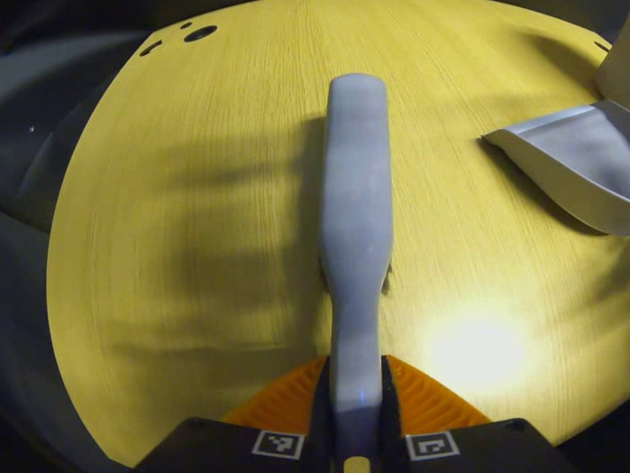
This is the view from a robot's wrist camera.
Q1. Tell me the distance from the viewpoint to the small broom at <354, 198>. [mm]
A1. 132 mm.

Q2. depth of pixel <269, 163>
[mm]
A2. Roughly 221 mm.

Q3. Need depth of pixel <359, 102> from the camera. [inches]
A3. It's roughly 5.9 in from the lens.

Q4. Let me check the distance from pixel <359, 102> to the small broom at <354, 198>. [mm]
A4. About 71 mm, straight-line.

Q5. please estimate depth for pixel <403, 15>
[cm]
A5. I'd say 26.7 cm.

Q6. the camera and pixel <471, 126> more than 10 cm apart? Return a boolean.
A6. true

